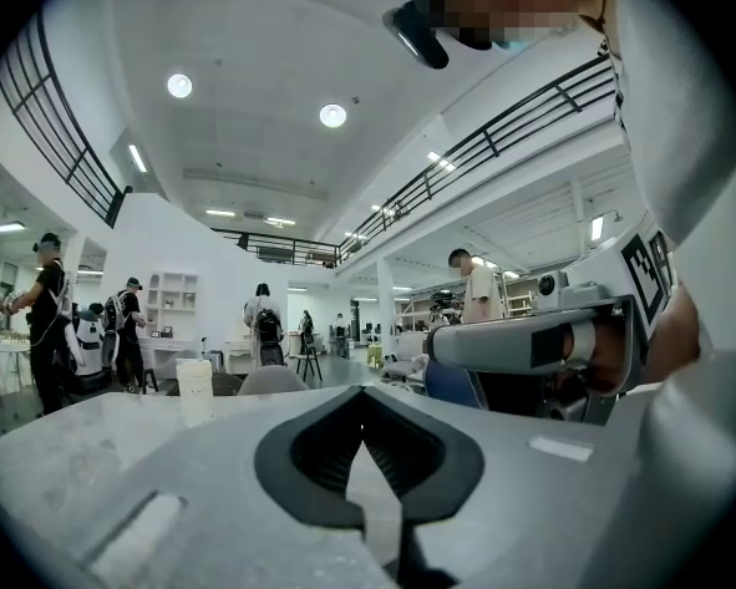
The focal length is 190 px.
(1) Work out which of point (442, 234) and point (380, 122) is closer to the camera.
Solution: point (442, 234)
(2) For this photo, is point (324, 172) or point (213, 351) closer to the camera?
Solution: point (213, 351)
(3) I'd like the distance from the camera to point (416, 269). In meters, please. Digits only.
Solution: 5.28
(4) Depth of point (257, 392) from the viewer, in meters? Digits only.
Solution: 0.77
